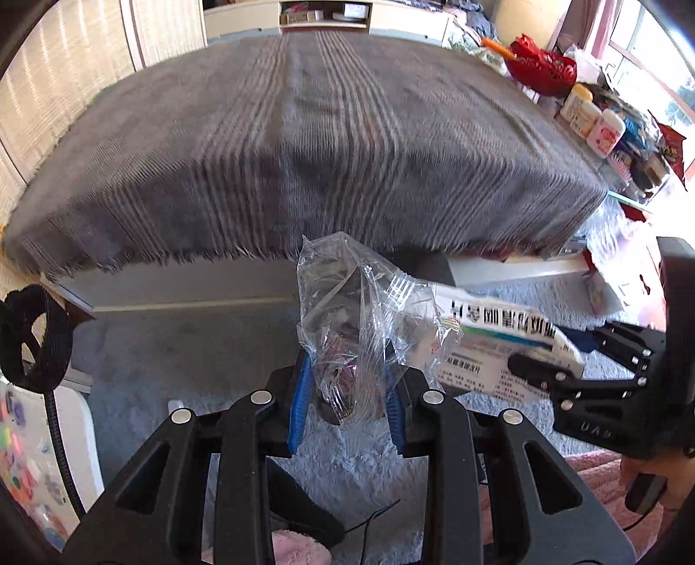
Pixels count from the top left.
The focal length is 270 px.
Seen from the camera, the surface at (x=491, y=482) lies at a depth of two inches.
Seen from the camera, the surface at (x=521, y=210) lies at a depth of eleven inches.
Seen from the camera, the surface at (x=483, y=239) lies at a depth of thirteen inches.
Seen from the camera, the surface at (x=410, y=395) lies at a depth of three inches.
